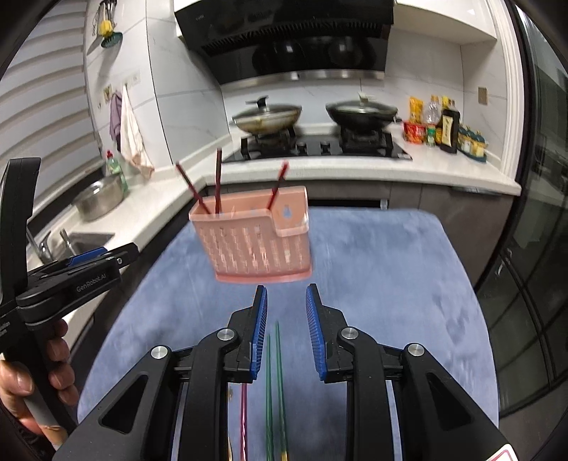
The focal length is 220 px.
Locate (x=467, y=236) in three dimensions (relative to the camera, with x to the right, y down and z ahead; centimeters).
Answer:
(78.4, -0.9, 71.0)

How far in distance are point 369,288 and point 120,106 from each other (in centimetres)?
109.4

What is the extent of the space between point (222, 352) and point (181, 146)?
3.171ft

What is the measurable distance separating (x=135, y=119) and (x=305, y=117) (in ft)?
2.897

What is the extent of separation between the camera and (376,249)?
0.426 meters

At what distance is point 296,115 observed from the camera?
2.788 ft

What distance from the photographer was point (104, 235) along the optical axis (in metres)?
0.515

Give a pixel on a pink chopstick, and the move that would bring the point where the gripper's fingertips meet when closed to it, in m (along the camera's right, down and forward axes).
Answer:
(244, 415), offset (-0.054, 0.192, 0.083)

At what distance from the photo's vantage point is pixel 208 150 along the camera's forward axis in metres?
1.005

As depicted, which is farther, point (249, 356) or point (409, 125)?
point (409, 125)

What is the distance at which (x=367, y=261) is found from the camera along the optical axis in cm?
40.5

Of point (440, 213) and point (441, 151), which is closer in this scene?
point (440, 213)

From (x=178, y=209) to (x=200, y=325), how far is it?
444mm

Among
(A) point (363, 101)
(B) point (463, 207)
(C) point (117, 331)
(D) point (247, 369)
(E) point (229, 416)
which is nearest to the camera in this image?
(D) point (247, 369)

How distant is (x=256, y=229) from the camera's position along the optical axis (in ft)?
1.072

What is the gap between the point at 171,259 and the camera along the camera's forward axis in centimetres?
48.3

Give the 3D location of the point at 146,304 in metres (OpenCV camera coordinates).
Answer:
(-0.289, 0.137, 0.379)

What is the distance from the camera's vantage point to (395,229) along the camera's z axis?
46.7 centimetres
